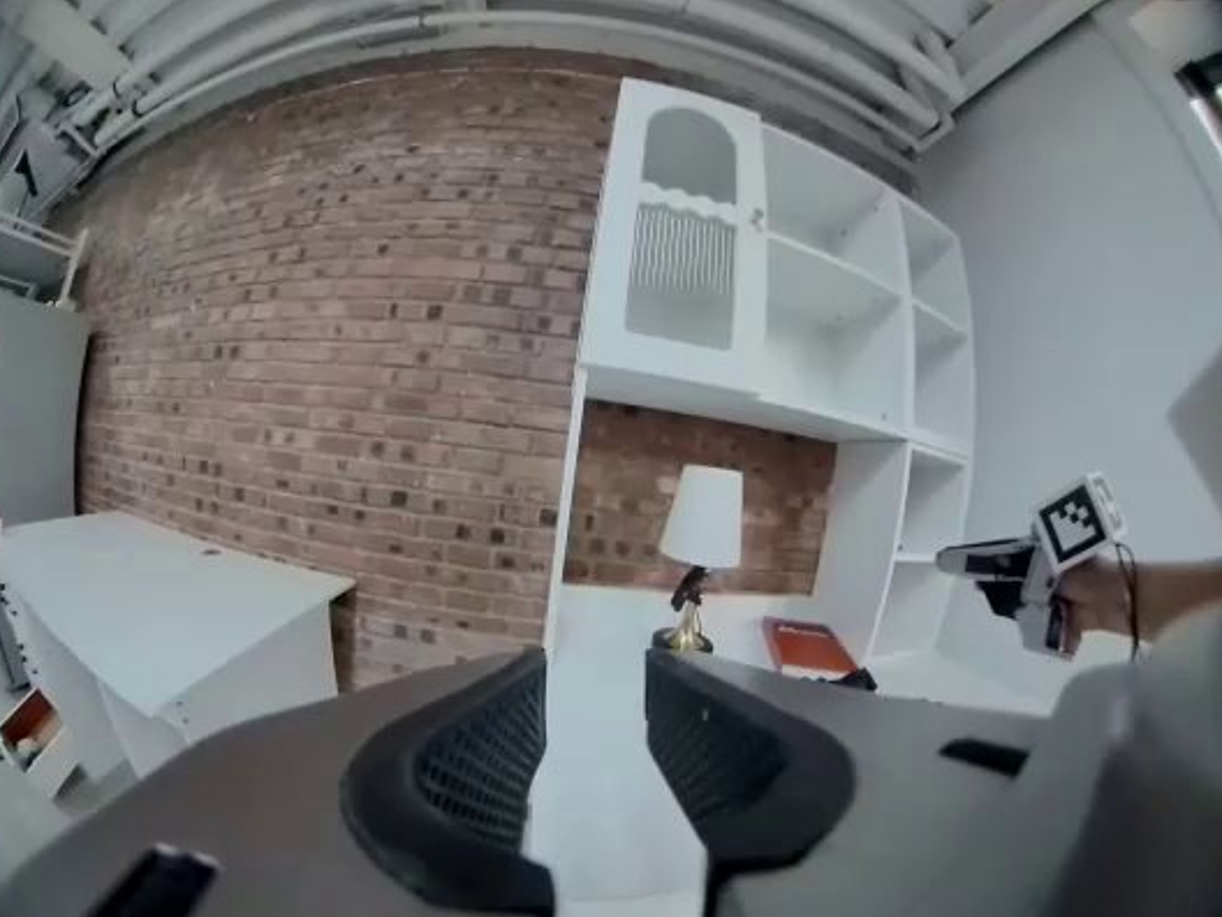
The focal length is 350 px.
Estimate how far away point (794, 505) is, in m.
0.911
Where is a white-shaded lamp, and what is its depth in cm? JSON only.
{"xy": [702, 531], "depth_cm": 60.4}
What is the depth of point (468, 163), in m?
0.763
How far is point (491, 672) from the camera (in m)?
0.085
